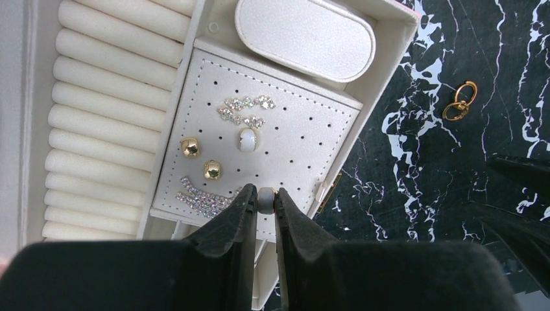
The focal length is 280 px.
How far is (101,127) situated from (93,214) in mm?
64

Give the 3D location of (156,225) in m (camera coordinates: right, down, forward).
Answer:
(-0.075, 0.045, 0.185)

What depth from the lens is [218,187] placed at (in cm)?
17.4

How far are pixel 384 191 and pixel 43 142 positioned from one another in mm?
282

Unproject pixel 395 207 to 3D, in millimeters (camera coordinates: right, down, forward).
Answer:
(135, 53, 301)

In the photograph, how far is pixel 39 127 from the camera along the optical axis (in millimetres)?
148

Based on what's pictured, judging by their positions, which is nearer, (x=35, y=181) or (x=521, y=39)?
(x=35, y=181)

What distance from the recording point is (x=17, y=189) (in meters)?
0.156

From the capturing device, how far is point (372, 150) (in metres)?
0.266

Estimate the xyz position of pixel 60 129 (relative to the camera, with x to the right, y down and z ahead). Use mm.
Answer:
(-119, -16, 157)

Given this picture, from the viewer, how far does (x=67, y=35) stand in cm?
13.7

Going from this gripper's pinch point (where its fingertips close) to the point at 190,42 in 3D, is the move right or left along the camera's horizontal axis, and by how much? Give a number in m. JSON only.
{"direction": "left", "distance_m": 0.036}

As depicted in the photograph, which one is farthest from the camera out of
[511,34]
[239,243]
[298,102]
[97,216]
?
[511,34]

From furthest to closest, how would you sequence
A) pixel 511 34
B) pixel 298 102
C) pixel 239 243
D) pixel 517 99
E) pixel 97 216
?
1. pixel 517 99
2. pixel 511 34
3. pixel 97 216
4. pixel 298 102
5. pixel 239 243

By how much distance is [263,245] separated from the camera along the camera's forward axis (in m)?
0.200

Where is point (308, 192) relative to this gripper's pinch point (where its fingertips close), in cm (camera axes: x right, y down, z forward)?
(2.7, 0.4, 3.1)

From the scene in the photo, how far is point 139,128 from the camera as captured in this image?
162 millimetres

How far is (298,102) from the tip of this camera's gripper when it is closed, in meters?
0.053

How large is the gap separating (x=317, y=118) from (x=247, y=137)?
0.041 meters

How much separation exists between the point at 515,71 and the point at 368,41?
203 millimetres

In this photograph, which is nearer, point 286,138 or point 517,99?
point 286,138

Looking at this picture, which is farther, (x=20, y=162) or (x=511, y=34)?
(x=511, y=34)

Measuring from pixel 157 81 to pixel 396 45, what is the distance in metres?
0.127

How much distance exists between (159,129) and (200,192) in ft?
0.147

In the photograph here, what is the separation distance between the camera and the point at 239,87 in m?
0.150

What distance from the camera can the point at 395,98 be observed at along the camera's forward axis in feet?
0.802

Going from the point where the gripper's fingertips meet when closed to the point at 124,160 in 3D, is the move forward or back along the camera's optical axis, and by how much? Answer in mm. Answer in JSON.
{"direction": "forward", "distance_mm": 20}
